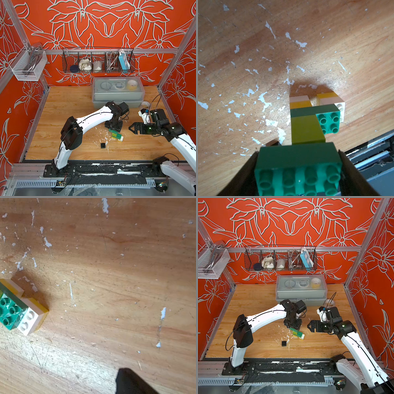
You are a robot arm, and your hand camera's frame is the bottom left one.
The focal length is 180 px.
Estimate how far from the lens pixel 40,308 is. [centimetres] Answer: 24.7 cm, roughly.
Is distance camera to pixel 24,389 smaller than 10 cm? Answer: no
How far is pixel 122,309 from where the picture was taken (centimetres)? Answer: About 25.1 cm.
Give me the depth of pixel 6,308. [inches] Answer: That's 8.2 in.
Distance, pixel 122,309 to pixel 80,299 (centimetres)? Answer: Looks like 5.1 cm.
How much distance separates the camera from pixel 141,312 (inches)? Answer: Depth: 9.8 in.
